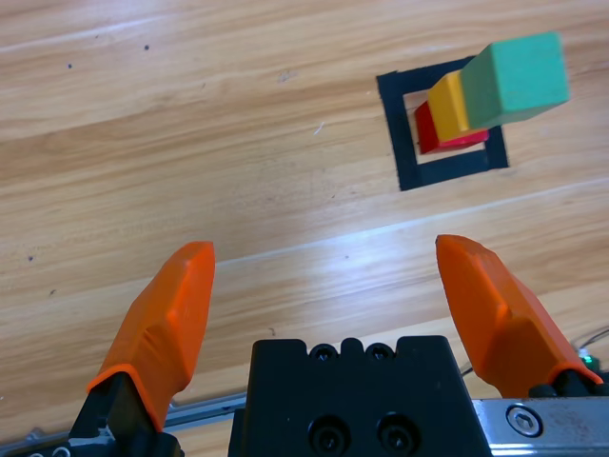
Report the depth value at point (460,102). Give it in millimetres.
Roughly 250 millimetres from the viewpoint.
Please report the distance between the lens and point (304,327). Give it in millimetres.
It's roughly 328 millimetres from the lens.
Say the depth of point (574,130). Give it in millimetres.
Its depth is about 333 millimetres.
So how far is point (223,325) from point (432,398), in millimetres?
About 276 millimetres apart.
am i right that point (432,398) is further from camera than point (388,283)
True or false?
False
